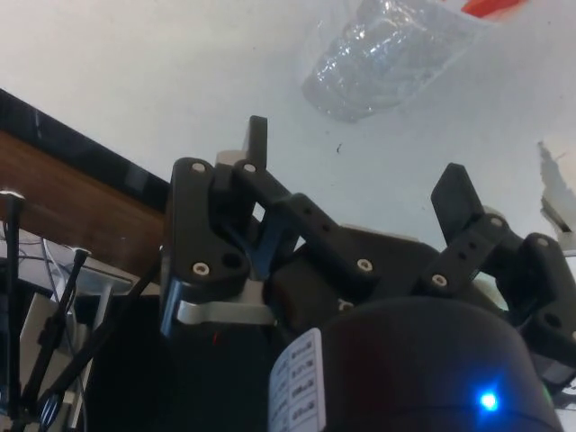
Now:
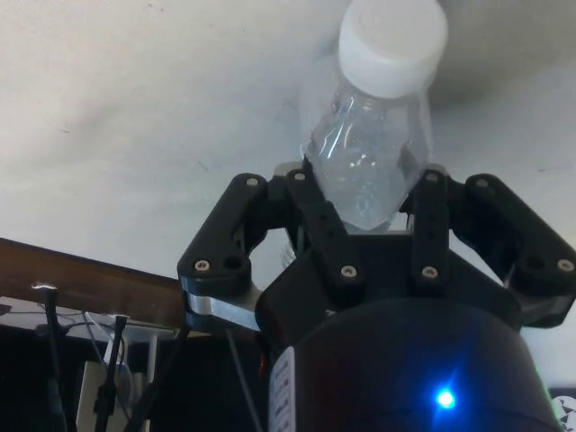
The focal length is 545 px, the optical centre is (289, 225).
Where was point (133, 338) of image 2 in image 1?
[83, 289]
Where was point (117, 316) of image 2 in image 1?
[78, 250]
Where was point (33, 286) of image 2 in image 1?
[0, 191]
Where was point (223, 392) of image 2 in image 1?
[172, 355]
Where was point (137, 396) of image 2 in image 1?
[79, 347]
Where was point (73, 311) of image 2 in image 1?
[32, 239]
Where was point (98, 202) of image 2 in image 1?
[126, 36]
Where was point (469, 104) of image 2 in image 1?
out of view
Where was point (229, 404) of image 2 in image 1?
[176, 367]
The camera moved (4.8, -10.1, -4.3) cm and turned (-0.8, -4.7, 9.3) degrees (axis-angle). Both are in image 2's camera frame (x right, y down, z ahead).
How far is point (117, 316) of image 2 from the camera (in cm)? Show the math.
Same point in image 1: (78, 250)
Lens distortion: small
Corrected for the turn = (78, 250) rotated by (0.8, 4.7, -9.3) degrees = (134, 271)
Disparity in y = 271 - 316 = -45 px
Pixels from centre = 271 - 225 = 46 px
Depth = (focal length * move down - pixels from centre * move ahead) / disparity = (545 * (-10.1) - 46 * (-4.3)) / (-45) = (-5504.5 - (-197.8)) / (-45) = -5306.7 / (-45) = 117.9 cm
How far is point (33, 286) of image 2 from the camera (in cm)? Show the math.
Same point in image 1: (0, 191)
Lens distortion: small
Corrected for the turn = (0, 191) rotated by (0.8, 4.7, -9.3) degrees = (53, 227)
Disparity in y = 227 - 286 = -59 px
Pixels from centre = 227 - 225 = 2 px
Depth = (focal length * move down - pixels from centre * move ahead) / disparity = (545 * (-10.1) - 2 * (-4.3)) / (-59) = (-5504.5 - (-8.6)) / (-59) = -5495.9 / (-59) = 93.2 cm
